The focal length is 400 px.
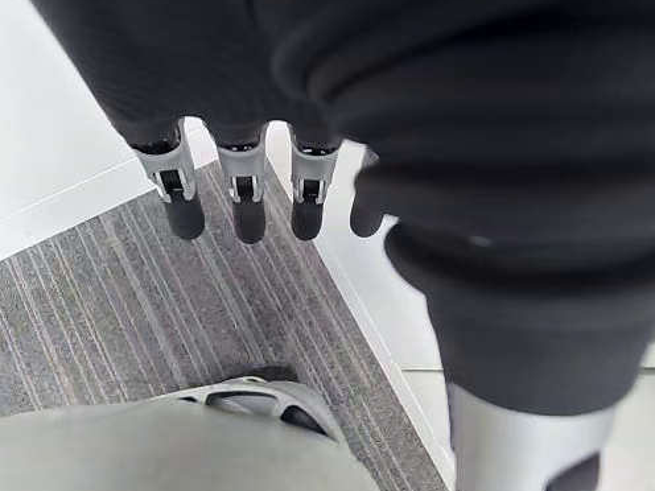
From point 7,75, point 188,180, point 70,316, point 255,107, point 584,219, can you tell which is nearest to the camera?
point 584,219

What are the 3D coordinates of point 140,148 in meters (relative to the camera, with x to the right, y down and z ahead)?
(-0.059, -0.030, 0.127)

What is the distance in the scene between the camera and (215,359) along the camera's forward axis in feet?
1.861

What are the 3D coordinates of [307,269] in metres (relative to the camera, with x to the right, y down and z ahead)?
(-0.031, 0.038, 0.603)

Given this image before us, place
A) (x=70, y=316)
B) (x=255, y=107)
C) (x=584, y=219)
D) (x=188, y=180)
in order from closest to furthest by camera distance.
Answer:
(x=584, y=219) → (x=255, y=107) → (x=188, y=180) → (x=70, y=316)

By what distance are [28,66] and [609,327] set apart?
41.8 cm

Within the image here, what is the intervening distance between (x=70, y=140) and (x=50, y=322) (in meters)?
0.296

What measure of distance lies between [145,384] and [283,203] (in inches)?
13.08

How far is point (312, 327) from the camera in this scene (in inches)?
22.99

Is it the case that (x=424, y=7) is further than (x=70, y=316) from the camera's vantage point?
No

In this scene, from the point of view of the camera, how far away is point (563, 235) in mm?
50

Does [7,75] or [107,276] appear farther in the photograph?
[107,276]

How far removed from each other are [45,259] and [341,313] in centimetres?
44.9

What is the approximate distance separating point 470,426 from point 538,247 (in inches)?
1.40

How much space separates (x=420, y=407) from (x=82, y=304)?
0.501 meters

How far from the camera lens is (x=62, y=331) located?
567 mm

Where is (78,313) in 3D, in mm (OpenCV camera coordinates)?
(-365, 100, 573)

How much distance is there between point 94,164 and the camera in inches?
19.09

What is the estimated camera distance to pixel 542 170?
0.160ft

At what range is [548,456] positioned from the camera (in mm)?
64

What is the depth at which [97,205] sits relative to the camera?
1.879 ft

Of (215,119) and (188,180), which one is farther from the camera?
(188,180)

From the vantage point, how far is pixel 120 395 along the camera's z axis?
1.808ft
